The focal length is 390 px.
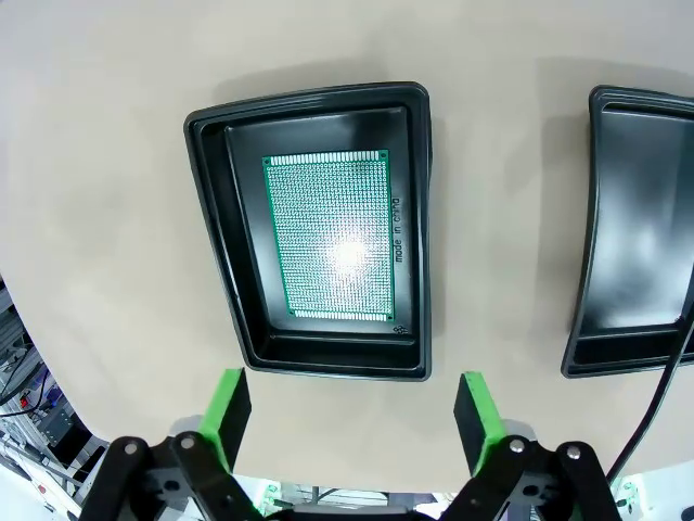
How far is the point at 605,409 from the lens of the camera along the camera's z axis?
28.1 cm

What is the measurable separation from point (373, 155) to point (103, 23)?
22.9 centimetres

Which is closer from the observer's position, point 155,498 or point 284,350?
point 155,498

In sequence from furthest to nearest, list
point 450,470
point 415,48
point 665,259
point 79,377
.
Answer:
point 79,377 → point 450,470 → point 665,259 → point 415,48

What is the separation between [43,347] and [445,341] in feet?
1.643

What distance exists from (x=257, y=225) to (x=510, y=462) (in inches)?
8.54

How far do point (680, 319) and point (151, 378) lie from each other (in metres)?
0.501

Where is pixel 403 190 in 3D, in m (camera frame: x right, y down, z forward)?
(0.034, -0.048, 0.228)

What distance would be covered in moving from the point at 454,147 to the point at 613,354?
0.187 meters

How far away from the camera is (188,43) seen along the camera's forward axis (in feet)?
0.681

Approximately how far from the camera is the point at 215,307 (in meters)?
0.302

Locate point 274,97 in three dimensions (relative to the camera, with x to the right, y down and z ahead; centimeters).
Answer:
(-3.8, -9.1, 18.8)

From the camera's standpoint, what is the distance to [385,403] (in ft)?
1.035

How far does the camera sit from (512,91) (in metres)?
0.190

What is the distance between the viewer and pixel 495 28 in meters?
0.175

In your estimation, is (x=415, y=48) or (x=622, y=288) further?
(x=622, y=288)

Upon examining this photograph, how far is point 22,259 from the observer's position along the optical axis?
33.6cm

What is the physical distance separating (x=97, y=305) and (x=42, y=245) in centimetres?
9.1

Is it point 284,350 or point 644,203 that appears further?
point 284,350

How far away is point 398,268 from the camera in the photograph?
0.254 metres

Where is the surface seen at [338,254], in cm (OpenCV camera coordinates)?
(-0.5, -1.1, 25.8)

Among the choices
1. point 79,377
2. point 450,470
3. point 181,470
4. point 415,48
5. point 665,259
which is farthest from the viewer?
point 79,377

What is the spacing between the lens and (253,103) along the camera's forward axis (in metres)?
0.190
